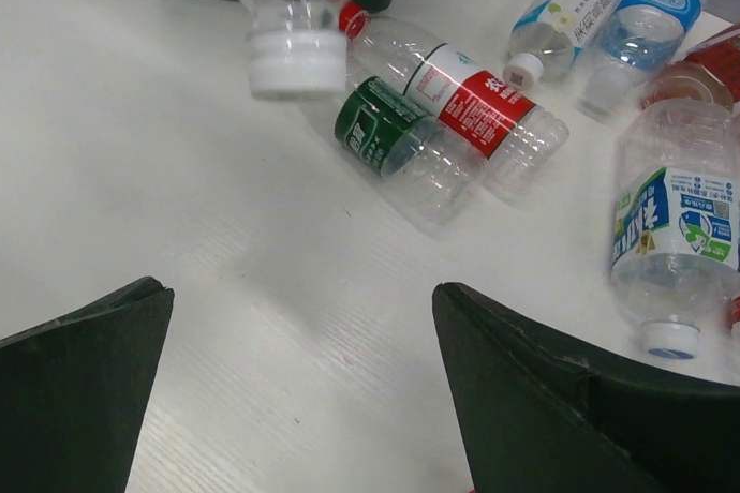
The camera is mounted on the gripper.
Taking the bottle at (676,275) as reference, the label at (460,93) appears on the left side in the photo.
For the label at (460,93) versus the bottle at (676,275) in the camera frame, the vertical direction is up.
